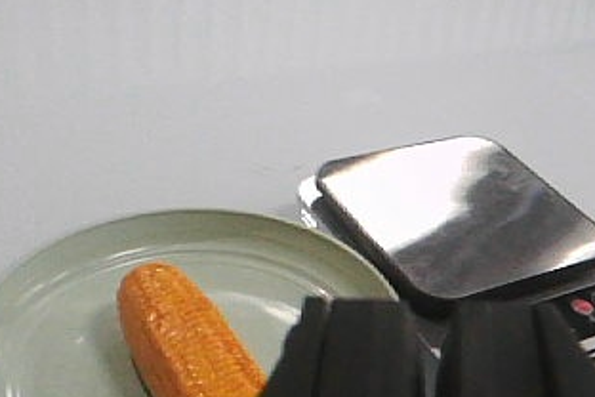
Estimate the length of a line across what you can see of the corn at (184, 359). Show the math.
Actual size: about 4.1 cm
Opposite edges: (144, 383), (232, 333)
Apparent size = sqrt((232 - 144)^2 + (383 - 333)^2) = 101 px
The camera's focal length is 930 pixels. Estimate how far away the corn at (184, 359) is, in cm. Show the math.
Depth = focal length * actual size / apparent size = 930 * 4.1 / 101 = 37.8 cm
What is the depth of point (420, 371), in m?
0.100
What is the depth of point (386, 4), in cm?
91.0
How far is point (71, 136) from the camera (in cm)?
61.4
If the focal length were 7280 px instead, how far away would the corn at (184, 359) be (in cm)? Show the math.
Depth = focal length * actual size / apparent size = 7280 * 4.1 / 101 = 295.5 cm
